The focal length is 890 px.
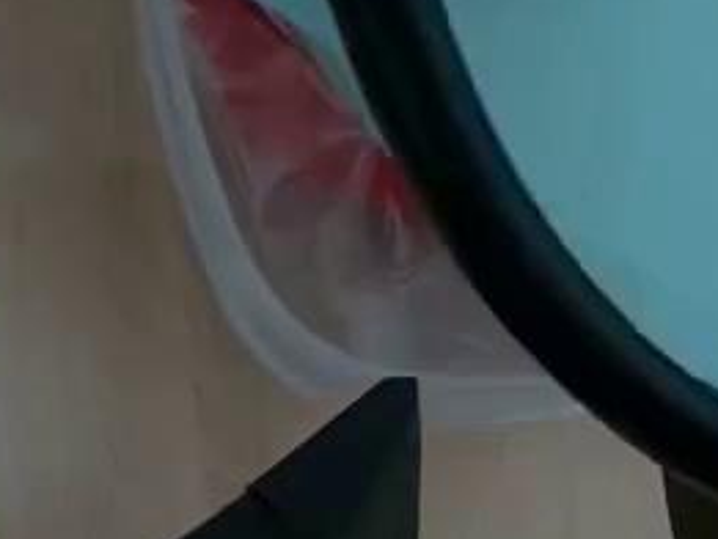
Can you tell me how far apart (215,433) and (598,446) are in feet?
0.33

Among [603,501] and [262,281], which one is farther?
[603,501]

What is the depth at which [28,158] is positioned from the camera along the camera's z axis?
21.5 cm

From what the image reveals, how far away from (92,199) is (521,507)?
0.13 m

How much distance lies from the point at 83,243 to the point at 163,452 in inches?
2.02

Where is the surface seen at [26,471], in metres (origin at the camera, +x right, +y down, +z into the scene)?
(-0.069, 0.043, 0.198)

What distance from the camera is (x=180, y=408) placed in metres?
0.21

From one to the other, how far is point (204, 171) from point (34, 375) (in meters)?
0.06

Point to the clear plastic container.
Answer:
(207,257)

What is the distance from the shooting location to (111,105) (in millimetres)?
224

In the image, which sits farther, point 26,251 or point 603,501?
point 603,501

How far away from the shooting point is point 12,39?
8.73 inches

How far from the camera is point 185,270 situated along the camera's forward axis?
21.9 centimetres

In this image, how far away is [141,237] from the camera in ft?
0.71

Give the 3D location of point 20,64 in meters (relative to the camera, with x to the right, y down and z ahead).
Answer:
(-0.079, -0.049, 0.221)

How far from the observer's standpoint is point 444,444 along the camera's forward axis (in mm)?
225

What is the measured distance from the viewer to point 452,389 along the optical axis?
0.732 feet
